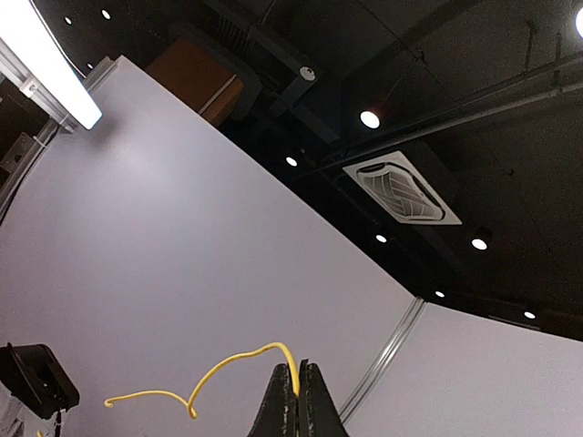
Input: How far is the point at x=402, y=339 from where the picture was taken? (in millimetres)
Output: Looks like 808 millimetres.
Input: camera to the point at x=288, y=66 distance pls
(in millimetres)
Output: Roughly 1676 millimetres.
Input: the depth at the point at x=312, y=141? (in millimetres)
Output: The camera is 2209 millimetres from the point at x=312, y=141.
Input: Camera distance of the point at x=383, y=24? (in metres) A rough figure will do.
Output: It's about 1.08 metres away.
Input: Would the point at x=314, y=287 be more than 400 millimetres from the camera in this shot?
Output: yes
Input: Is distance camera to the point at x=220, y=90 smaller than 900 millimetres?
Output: no
